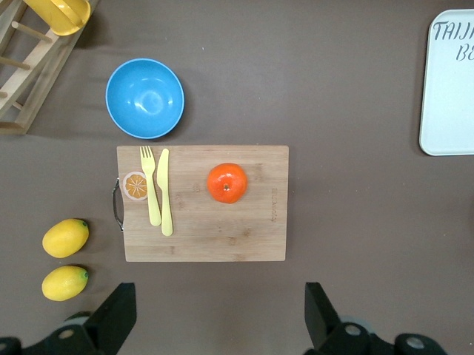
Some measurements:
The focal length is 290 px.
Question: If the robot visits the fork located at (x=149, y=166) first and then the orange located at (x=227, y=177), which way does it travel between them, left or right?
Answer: Right.

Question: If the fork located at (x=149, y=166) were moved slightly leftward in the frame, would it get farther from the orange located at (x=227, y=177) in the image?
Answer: Yes.

